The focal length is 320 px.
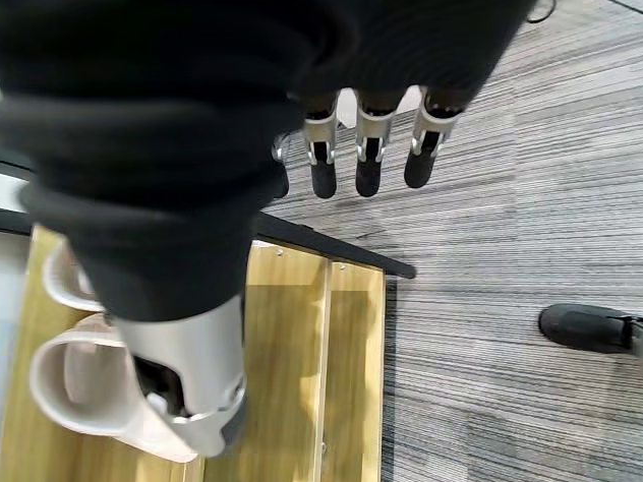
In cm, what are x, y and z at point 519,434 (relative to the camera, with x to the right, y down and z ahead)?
(32.2, 31.6, 52.4)

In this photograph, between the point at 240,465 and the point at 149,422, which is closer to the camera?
the point at 149,422

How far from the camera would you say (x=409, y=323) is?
25.80 inches

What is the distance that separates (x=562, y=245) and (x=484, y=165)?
0.645ft

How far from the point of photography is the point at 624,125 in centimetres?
54.3

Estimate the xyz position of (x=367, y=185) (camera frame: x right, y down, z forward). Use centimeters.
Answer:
(2.6, -3.2, 18.7)

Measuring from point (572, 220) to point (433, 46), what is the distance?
620 mm

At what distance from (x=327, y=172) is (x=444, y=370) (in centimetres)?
56.5

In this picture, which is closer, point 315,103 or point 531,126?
point 315,103

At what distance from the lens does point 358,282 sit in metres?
0.611

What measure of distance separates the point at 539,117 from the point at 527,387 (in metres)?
0.472

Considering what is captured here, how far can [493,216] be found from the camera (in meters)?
0.614

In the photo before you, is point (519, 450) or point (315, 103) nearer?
point (315, 103)

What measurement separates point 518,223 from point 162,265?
65.8cm

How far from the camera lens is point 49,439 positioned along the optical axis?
0.330 metres

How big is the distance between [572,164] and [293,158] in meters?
0.625

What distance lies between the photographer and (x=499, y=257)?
1.954 feet

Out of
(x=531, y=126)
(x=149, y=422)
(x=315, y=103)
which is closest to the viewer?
(x=315, y=103)

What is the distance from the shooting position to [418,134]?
151 millimetres

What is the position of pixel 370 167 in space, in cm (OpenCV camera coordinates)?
(2.6, -3.9, 17.4)

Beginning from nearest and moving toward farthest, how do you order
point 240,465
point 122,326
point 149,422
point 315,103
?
point 122,326 → point 315,103 → point 149,422 → point 240,465

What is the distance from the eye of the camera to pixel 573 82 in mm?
594

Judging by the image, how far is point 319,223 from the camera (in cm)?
83.0
